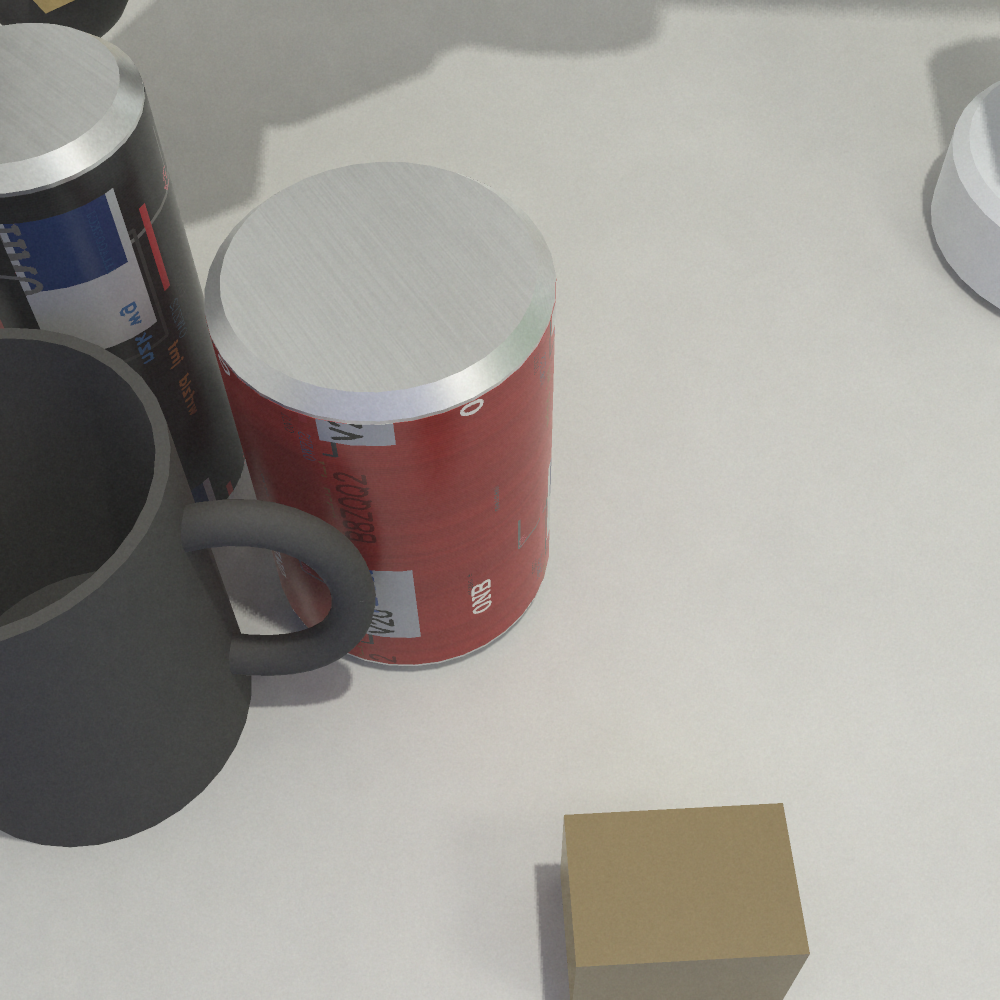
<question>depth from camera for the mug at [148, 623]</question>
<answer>27 centimeters</answer>
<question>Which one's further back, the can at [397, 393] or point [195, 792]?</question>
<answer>point [195, 792]</answer>
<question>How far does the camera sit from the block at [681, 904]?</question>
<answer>28 centimeters</answer>
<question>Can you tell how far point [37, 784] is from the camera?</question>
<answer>29 centimeters</answer>
